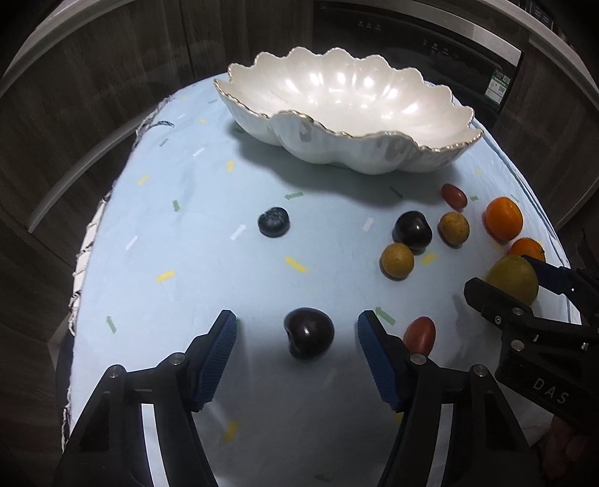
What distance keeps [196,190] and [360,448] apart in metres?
0.229

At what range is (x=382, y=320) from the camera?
0.436ft

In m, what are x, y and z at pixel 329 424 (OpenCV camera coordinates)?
(0.019, 0.095, 0.103)

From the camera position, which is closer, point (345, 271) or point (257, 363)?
point (257, 363)

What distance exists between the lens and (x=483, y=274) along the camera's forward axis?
0.144 metres

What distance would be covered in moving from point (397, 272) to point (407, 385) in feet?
0.282

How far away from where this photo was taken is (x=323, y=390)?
11.4cm

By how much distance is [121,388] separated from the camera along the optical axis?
0.176ft

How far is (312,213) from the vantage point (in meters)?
0.173

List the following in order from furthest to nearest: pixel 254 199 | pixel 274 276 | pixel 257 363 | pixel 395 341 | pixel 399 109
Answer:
pixel 399 109, pixel 254 199, pixel 274 276, pixel 257 363, pixel 395 341

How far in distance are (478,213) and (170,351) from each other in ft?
0.946

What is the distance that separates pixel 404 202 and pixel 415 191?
0.86 inches

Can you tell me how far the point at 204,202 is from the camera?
0.581 ft

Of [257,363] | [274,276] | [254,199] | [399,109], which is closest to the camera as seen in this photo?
[257,363]

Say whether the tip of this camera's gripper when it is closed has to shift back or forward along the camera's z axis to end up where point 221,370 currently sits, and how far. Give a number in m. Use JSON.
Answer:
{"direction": "back", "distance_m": 0.040}

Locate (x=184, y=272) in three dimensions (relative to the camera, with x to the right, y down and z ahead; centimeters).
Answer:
(-7.7, 1.2, 14.8)

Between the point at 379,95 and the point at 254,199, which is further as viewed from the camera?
the point at 379,95

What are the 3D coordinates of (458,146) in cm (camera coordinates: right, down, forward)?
(11.4, -7.7, 11.8)

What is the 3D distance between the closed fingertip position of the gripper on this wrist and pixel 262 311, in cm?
2.0

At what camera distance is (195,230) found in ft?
0.538

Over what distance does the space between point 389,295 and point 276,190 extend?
0.119 m

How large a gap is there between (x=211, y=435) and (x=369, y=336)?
10.8cm

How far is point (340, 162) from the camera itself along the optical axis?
16.6 cm

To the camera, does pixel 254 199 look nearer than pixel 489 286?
No

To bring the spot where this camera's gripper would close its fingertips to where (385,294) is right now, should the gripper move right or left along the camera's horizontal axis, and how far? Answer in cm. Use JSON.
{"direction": "right", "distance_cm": 5.9}

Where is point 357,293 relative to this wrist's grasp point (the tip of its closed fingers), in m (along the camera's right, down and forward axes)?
(0.040, -0.011, 0.011)

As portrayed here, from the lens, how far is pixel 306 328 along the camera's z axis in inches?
4.46
